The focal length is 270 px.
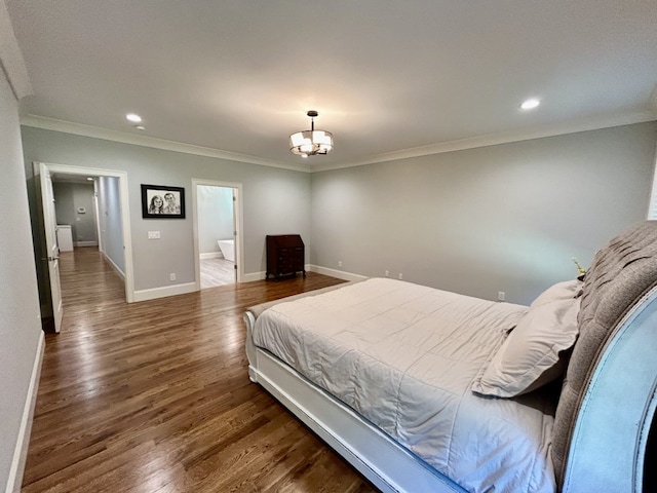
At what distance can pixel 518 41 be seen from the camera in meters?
1.76

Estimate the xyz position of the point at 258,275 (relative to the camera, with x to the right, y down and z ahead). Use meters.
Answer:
(-1.56, 0.65, 5.93)

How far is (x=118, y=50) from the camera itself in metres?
1.91

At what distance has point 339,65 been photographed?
6.76 ft

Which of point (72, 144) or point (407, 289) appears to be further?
point (72, 144)

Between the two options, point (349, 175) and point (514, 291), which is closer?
point (514, 291)

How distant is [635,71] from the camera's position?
6.89ft

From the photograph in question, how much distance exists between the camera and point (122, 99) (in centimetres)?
271

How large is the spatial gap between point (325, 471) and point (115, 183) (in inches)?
242

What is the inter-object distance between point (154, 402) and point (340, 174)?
501 centimetres

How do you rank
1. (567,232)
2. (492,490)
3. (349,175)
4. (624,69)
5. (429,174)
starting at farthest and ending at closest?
1. (349,175)
2. (429,174)
3. (567,232)
4. (624,69)
5. (492,490)

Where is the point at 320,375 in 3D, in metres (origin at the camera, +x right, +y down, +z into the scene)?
(-0.05, 0.81, 1.69)

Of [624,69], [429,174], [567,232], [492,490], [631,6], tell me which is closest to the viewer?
[492,490]

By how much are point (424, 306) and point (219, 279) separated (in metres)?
4.77

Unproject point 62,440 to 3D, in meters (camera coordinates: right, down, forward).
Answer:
(-1.71, 1.24, 1.72)

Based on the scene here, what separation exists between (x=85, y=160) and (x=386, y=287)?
14.5ft

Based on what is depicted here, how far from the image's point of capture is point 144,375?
7.90 ft

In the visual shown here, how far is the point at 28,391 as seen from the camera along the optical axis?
193cm

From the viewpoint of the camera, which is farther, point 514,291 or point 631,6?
point 514,291

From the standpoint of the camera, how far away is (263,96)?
2.60 meters

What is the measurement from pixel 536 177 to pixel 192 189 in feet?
17.4

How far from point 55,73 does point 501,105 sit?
4.08 m

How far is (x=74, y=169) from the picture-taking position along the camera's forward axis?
144 inches
